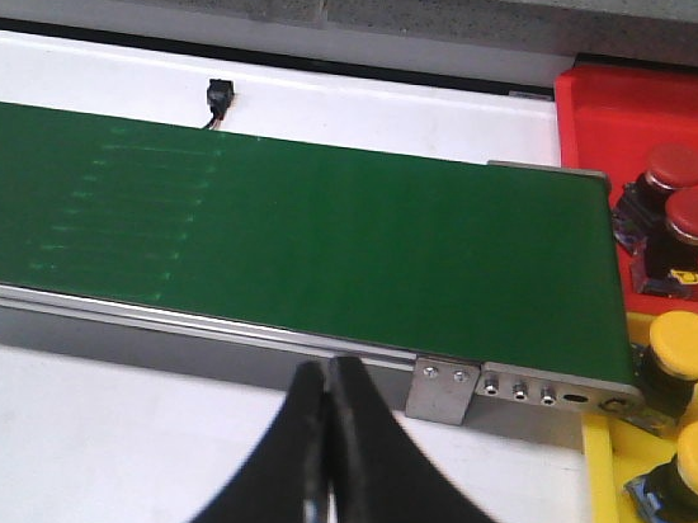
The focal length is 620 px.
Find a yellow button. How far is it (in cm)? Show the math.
Position in the image: (689, 344)
Edge pixels: (690, 312), (690, 378)
Span in pixels = 378 - 312 = 66 px
Real span ≈ 3.6 cm
Depth = focal length * real span / span in pixels = 620 * 3.6 / 66 = 33.8 cm
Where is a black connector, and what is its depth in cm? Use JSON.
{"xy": [221, 88], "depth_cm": 55.4}
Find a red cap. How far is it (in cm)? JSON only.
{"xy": [678, 166], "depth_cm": 40.2}
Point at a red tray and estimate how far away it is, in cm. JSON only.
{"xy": [616, 112], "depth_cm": 55.0}
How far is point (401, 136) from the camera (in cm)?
53.5
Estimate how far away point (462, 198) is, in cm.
39.3
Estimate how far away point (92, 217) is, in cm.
37.9
